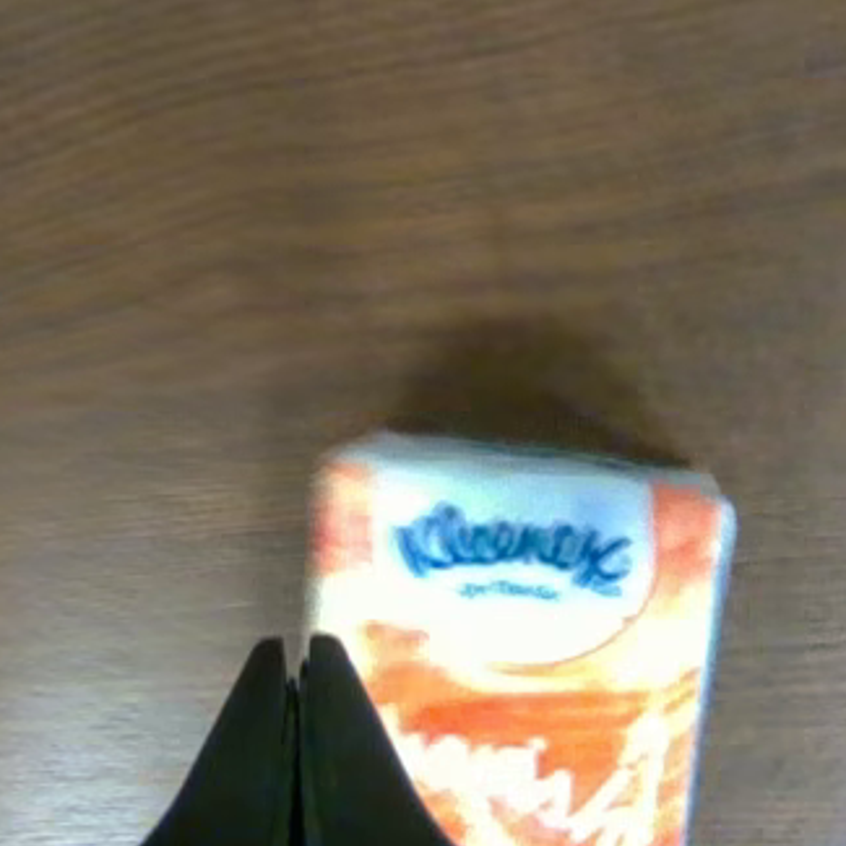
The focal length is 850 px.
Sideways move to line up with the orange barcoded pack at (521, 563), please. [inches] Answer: Close to 1.1in right.
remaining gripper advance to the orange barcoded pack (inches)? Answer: 0.7in ahead.
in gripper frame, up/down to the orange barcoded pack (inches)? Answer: You need 0.1in up.
